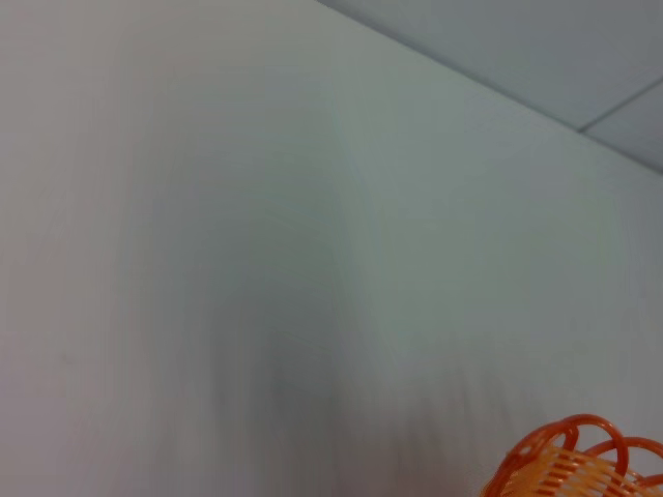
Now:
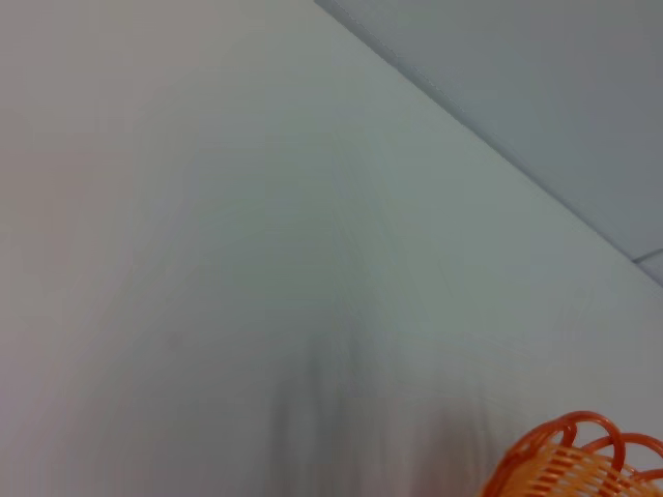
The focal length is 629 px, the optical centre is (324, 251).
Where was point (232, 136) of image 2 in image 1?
[106, 127]
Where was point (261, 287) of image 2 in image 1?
[160, 282]
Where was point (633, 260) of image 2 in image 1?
[579, 130]
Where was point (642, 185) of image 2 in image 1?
[573, 59]
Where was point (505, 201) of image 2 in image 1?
[429, 107]
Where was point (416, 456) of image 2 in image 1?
[343, 401]
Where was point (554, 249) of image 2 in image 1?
[488, 143]
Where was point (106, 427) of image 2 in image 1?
[14, 466]
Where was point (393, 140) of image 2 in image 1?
[295, 75]
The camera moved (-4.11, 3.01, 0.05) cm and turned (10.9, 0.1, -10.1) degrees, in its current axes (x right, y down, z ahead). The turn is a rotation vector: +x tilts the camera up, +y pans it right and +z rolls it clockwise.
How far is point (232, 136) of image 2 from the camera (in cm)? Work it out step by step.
Same point in image 1: (106, 127)
Lens distortion: small
With the camera's turn undone = (106, 127) rotated by (-10.9, -0.1, 10.1) degrees = (124, 212)
Shift in x = 124 − 232 = -108 px
Pixels from centre = 124 − 324 = -200 px
Depth = (focal length × move right − pixels from centre × move ahead) / shift = (629 × (-4.11) − (-200) × 0.05) / (-108) = (-2585.19 − (-10)) / (-108) = -2575.19 / (-108) = 23.8 cm
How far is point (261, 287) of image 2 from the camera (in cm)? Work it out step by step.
Same point in image 1: (160, 282)
Lens distortion: small
With the camera's turn undone = (160, 282) rotated by (-10.9, -0.1, 10.1) degrees = (141, 373)
Shift in x = 141 − 261 = -120 px
Pixels from centre = 141 − 324 = -183 px
Depth = (focal length × move right − pixels from centre × move ahead) / shift = (629 × (-4.11) − (-183) × 0.05) / (-120) = (-2585.19 − (-9.15)) / (-120) = -2576.04 / (-120) = 21.5 cm
